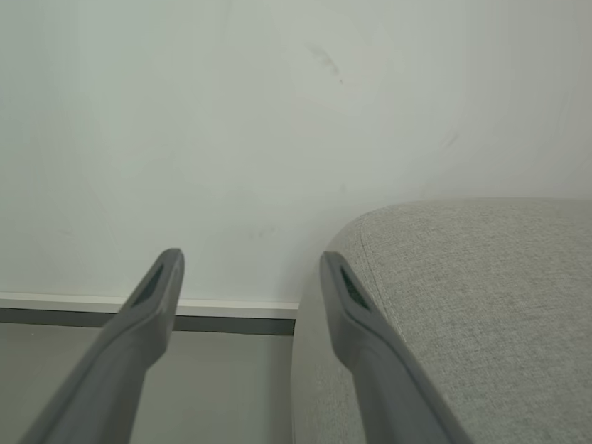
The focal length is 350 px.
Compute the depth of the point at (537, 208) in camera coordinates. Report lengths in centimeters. 29.0
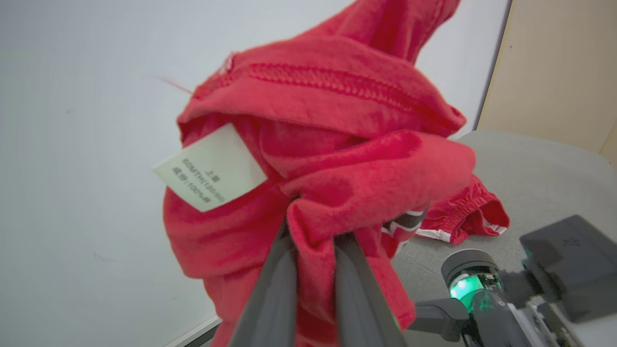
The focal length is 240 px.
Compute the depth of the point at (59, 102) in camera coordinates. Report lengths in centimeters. 30.1
